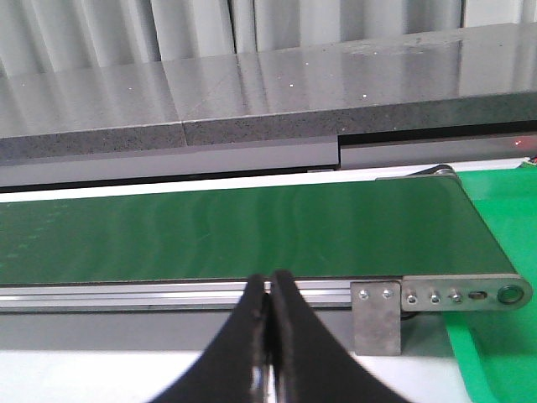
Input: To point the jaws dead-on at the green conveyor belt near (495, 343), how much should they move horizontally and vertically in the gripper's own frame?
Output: Right by 16.6 cm, down by 14.3 cm.
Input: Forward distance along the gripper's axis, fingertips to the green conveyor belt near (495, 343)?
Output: 15.3 cm.
